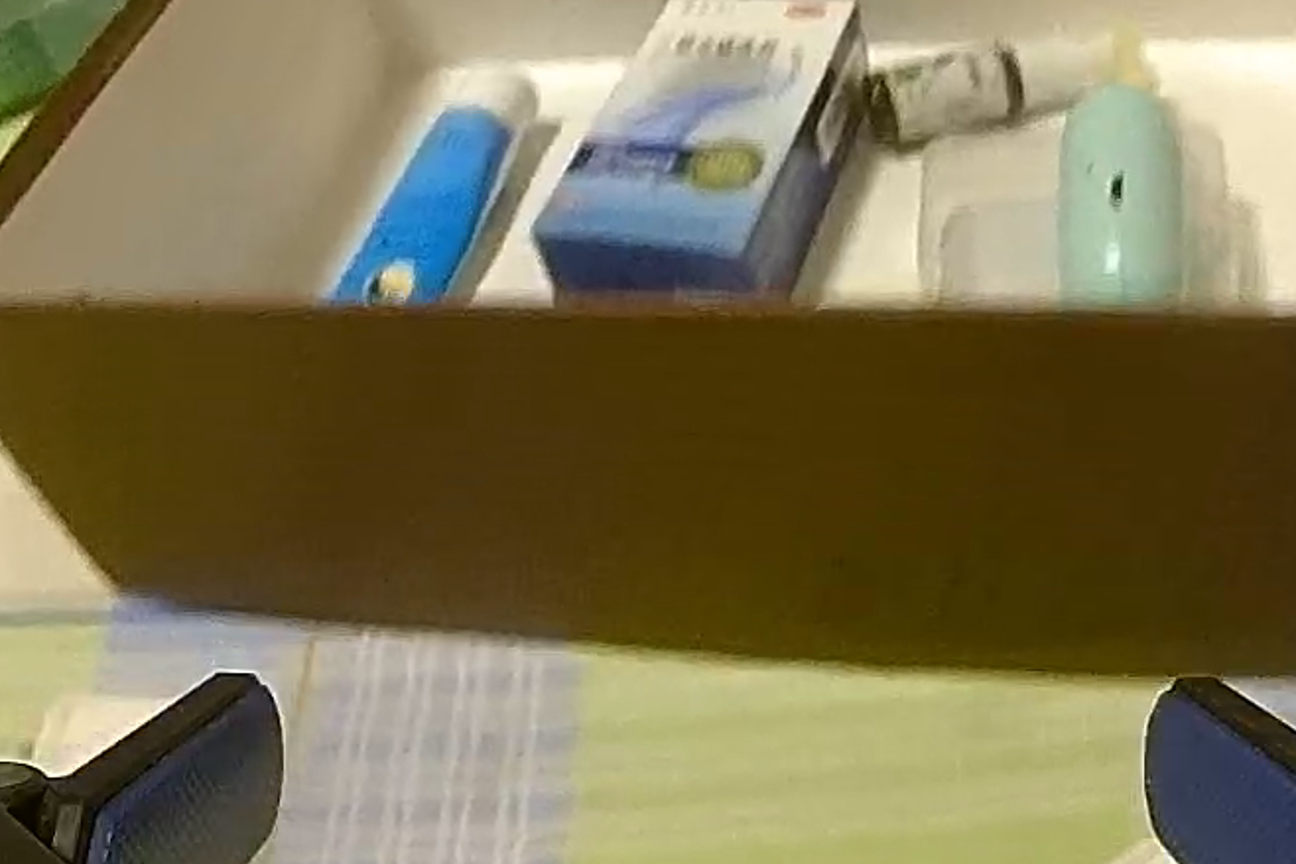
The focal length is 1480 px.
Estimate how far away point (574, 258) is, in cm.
41.2
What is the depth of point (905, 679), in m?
0.333
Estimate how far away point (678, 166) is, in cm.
41.3
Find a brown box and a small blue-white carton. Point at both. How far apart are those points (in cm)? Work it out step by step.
Brown box: pixel (899, 477), depth ≈ 28.0 cm
Small blue-white carton: pixel (702, 176), depth ≈ 41.0 cm
Gap in the image plane ≈ 8.2 cm
Depth gap = 41.0 − 28.0 = 13.0 cm
Distance = √(gap in the image plane² + depth gap²) = √(8.2² + 13.0²) = 15.4 cm
